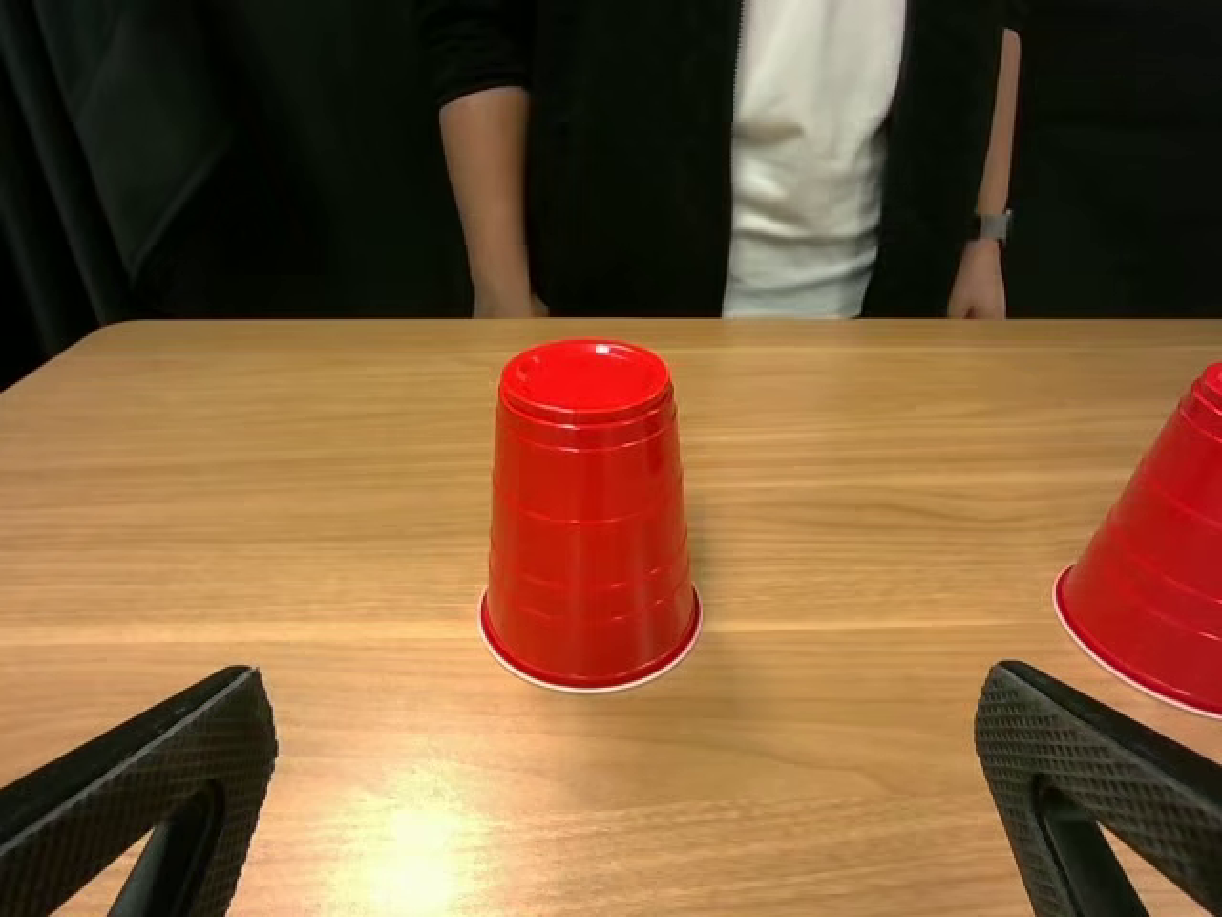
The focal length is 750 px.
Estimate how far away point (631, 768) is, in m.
0.260
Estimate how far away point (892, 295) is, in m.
0.648
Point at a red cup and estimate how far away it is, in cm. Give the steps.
Pixel: (592, 606)
Edges: (589, 341), (589, 690)
Span in the image = 690 - 341 = 349 px
Physical span ~ 13.5 cm
Depth = focal length * physical span / span in the image = 750 * 13.5 / 349 = 29.0 cm
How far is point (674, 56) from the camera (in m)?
0.564
